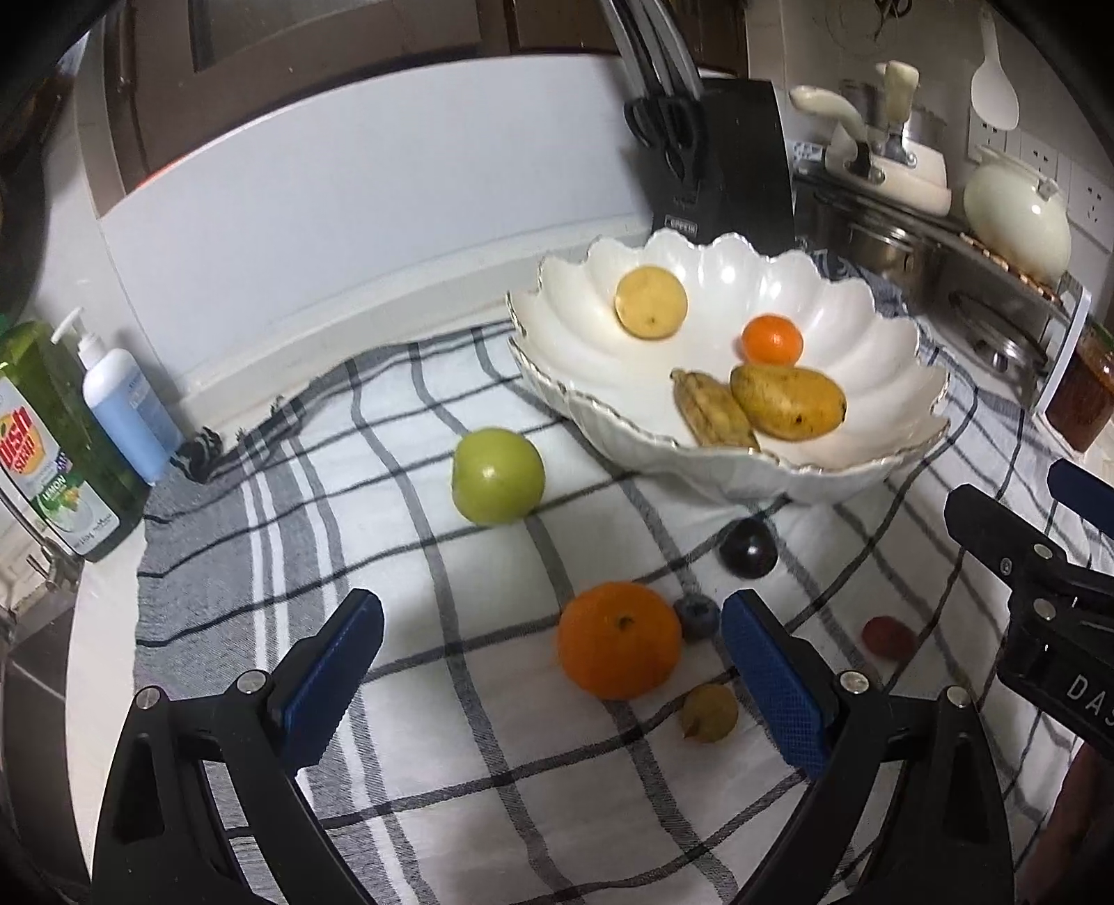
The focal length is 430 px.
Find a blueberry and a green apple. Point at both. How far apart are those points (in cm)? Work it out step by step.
Blueberry: at (697, 619), depth: about 16.4 cm
Green apple: at (497, 475), depth: about 19.5 cm
Difference across the image: about 10.4 cm
Depth difference = 19.5 - 16.4 = 3.1 cm
Distance = sqrt(difference across the image^2 + depth difference^2) = sqrt(10.4^2 + 3.1^2) = 10.9 cm
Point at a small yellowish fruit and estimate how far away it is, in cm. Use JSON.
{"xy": [708, 712], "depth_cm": 13.3}
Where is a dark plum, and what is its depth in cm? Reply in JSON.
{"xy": [749, 546], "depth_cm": 17.7}
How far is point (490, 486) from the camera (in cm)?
19.5
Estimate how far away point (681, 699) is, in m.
0.15
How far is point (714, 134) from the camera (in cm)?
24.8
